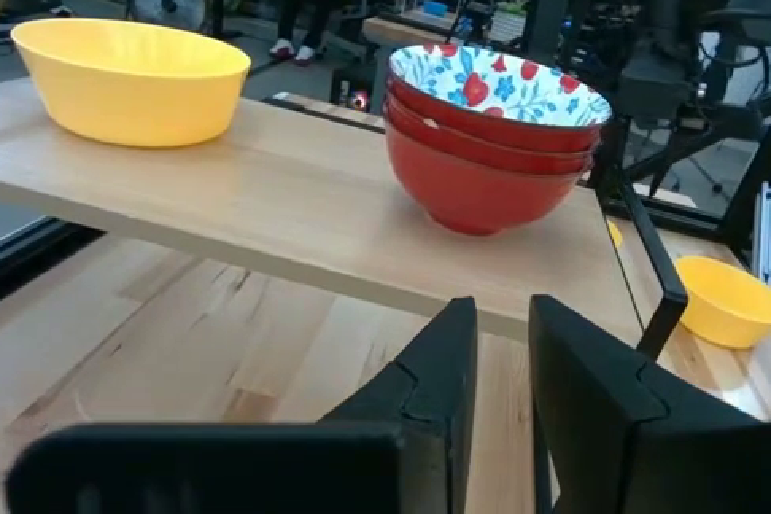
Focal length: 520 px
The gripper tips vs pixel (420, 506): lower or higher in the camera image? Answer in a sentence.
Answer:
In the camera image, the gripper tips appear higher than pixel (420, 506).
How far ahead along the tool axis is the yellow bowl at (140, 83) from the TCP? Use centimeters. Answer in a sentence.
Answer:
The approach depth from the fingertips to the yellow bowl at (140, 83) is about 17.5 centimeters.
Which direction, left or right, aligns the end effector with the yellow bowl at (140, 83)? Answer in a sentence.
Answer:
To line up with the yellow bowl at (140, 83), the gripper must shift left.
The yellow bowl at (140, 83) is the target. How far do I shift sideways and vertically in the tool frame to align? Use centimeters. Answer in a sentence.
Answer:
In the gripper's own frame, pointing the fingers straight at the yellow bowl at (140, 83) calls for a shift of 17.5 centimeters left and 3.8 centimeters up.
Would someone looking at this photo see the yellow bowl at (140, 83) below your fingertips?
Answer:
No.
